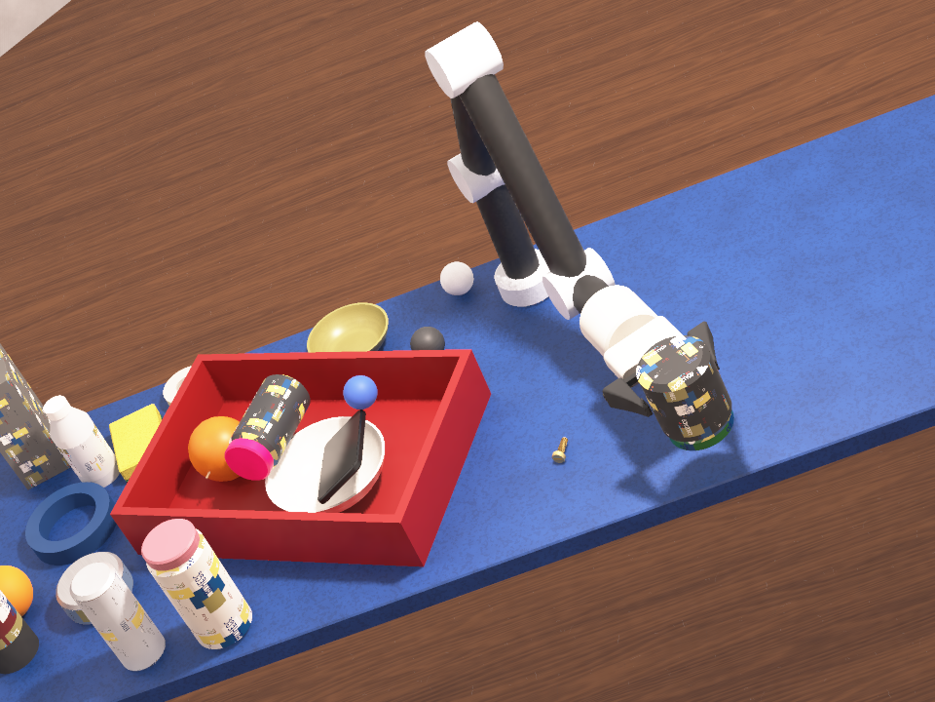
### In this picture, how far from the camera is the sponge at (133, 437) (meters)? Use a full sentence.
The distance between the camera and the sponge at (133, 437) comes out to 2.16 m.

### i need the depth for the ball at (457, 278)
In meters, please. Use a full sentence.
Seen from the camera, the ball at (457, 278) lies at a depth of 2.17 m.

### If I'm looking through this camera, how far away is the jar at (196, 583) (meters)? Use a full sentence.
Looking through the camera, the jar at (196, 583) is about 1.81 m away.

### Point (408, 464) is how far from the camera (meters)? Use a full sentence.
The distance between the camera and point (408, 464) comes out to 2.00 m.

### For this image, determine the depth of point (234, 607). In meters, please. Use a full sentence.
The distance between the lens and point (234, 607) is 1.86 m.

### From this vantage point, how far off is point (194, 499) (meters)? Use a full sentence.
The depth at point (194, 499) is 2.07 m.

### Between point (739, 692) and point (491, 219), which is at greater depth? Use a full sentence.
When point (739, 692) and point (491, 219) are compared by camera distance, the farther is point (739, 692).

### How far is point (296, 443) from where the picture was taken (meters)? Use a full sentence.
The distance between the camera and point (296, 443) comes out to 2.03 m.

